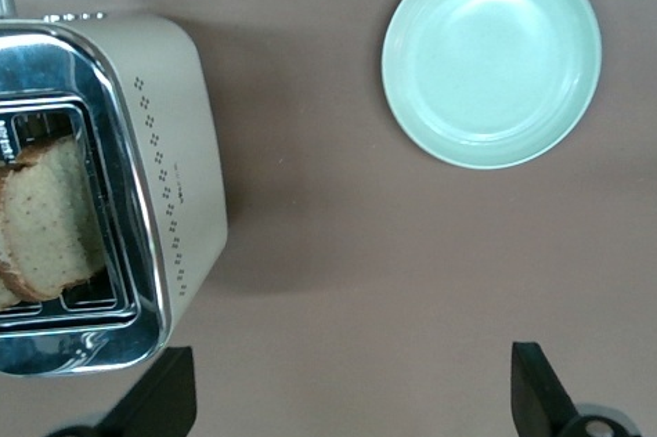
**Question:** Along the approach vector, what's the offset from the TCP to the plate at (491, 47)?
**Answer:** approximately 34.7 cm

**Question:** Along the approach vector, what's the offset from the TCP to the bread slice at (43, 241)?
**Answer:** approximately 17.4 cm

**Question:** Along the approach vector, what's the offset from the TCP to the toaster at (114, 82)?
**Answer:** approximately 17.6 cm

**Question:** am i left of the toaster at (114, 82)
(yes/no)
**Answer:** no

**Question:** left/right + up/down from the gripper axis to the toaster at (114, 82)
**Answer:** 16.2 cm to the left, then 9.2 cm up

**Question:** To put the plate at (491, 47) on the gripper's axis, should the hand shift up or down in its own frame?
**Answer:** up

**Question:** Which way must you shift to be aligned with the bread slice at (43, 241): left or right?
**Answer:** left

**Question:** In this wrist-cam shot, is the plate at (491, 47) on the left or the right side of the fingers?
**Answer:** right

